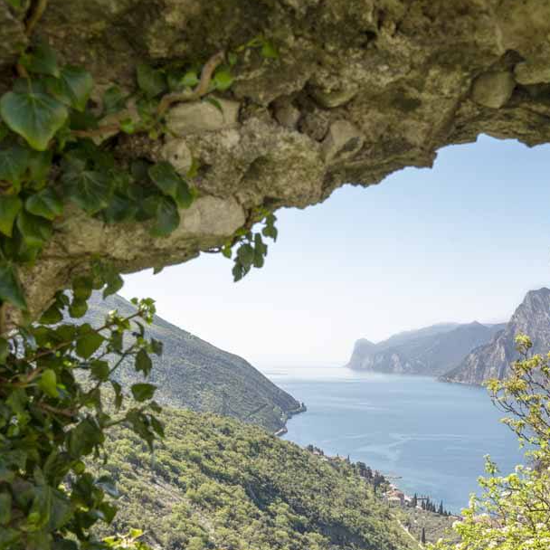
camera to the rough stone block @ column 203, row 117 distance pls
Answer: Its depth is about 0.857 m.
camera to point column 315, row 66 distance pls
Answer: Its depth is about 0.867 m.
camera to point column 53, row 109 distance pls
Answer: Its depth is about 0.797 m.
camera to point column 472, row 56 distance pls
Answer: Its depth is about 0.879 m.
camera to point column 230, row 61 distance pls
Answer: Its depth is about 0.840 m.
